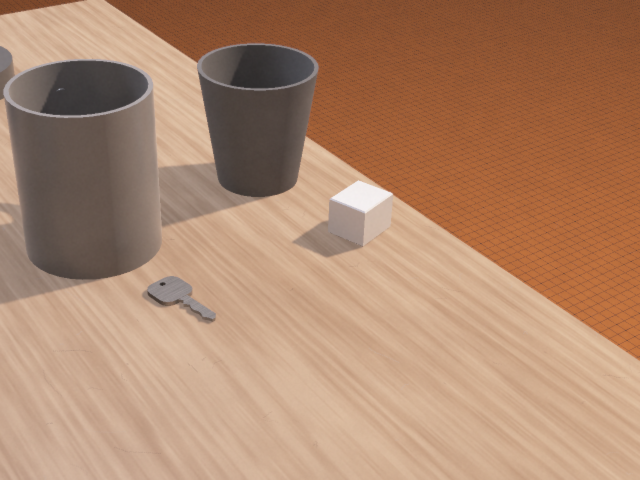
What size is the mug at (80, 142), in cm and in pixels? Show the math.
Real span ≈ 14.5 cm
Edge pixels: (76, 59), (89, 279)
Apparent span = √((89 - 76)² + (279 - 59)²) = 220 px
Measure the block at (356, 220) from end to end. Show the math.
Real span ≈ 4.3 cm
Edge pixels: (349, 240), (370, 185)
Apparent span = √((370 - 349)² + (240 - 185)²) = 59 px
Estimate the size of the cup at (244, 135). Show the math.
Real span ≈ 11.5 cm
Edge pixels: (233, 192), (262, 44)
Apparent span = √((262 - 233)² + (192 - 44)²) = 151 px
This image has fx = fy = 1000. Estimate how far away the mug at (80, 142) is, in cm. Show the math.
Depth = focal length × real span / apparent span = 1000 × 14.5 / 220 = 65.9 cm
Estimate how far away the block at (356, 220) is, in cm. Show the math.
Depth = focal length × real span / apparent span = 1000 × 4.3 / 59 = 72.9 cm
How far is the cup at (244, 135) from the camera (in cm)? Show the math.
Depth = focal length × real span / apparent span = 1000 × 11.5 / 151 = 76.2 cm
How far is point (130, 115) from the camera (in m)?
0.603
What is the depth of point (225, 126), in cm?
71.0
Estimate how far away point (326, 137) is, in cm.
294.8
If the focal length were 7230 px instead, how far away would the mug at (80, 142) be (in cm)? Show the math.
Depth = focal length × real span / apparent span = 7230 × 14.5 / 220 = 476.5 cm
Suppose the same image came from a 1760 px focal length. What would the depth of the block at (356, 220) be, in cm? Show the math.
Depth = focal length × real span / apparent span = 1760 × 4.3 / 59 = 128.3 cm
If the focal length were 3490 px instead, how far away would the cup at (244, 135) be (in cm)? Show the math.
Depth = focal length × real span / apparent span = 3490 × 11.5 / 151 = 265.8 cm
